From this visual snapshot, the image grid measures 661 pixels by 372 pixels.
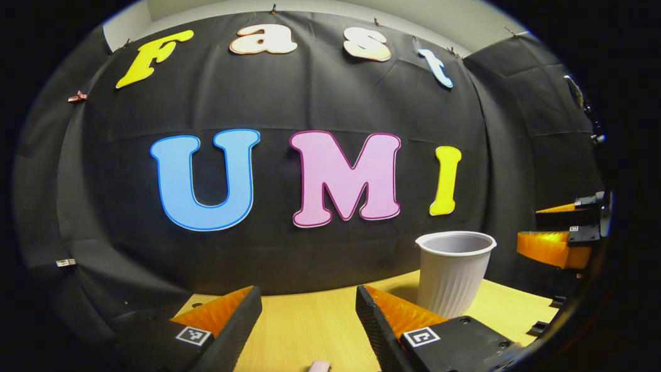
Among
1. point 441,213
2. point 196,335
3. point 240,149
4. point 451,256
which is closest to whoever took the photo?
point 196,335

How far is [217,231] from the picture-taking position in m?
0.48

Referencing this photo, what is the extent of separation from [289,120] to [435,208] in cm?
62.4

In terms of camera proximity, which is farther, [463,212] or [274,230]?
[463,212]

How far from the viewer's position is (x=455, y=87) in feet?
2.54

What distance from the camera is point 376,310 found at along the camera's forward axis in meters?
0.09

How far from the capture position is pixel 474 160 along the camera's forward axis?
0.78 meters

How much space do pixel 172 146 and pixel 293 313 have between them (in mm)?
670

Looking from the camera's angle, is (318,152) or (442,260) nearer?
(442,260)

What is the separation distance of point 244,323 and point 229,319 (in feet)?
0.04

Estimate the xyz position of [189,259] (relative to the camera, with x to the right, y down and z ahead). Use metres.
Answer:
(-0.419, 0.248, 0.457)

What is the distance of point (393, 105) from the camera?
2.102 feet

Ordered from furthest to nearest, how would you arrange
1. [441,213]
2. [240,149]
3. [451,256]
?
[441,213], [240,149], [451,256]

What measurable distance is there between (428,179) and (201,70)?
89.1cm

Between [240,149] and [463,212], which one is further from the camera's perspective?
[463,212]

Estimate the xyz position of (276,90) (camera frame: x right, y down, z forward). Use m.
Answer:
(-0.150, -0.323, 0.518)

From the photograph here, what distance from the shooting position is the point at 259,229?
519mm

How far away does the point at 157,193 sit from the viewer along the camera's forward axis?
1.356 ft

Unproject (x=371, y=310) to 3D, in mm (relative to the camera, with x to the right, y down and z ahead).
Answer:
(27, 83, 98)

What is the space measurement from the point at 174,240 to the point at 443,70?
55.13 inches

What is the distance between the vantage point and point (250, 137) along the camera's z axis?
0.49m

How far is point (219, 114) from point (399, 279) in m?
0.90

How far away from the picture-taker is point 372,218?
61.4 cm
